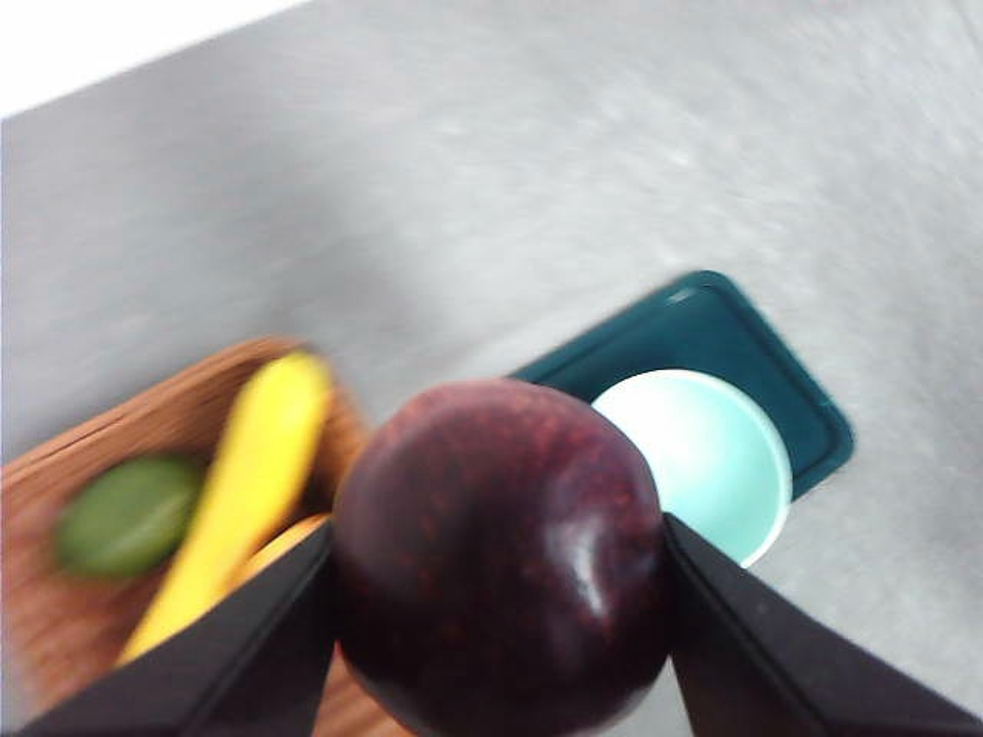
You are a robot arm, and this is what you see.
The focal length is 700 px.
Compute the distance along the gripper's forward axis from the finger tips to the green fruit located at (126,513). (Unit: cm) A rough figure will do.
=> 21
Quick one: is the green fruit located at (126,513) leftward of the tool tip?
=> yes
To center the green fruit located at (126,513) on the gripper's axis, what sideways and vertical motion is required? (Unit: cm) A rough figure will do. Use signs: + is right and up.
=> -20, -13
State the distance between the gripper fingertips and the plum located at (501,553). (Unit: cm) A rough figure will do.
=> 3
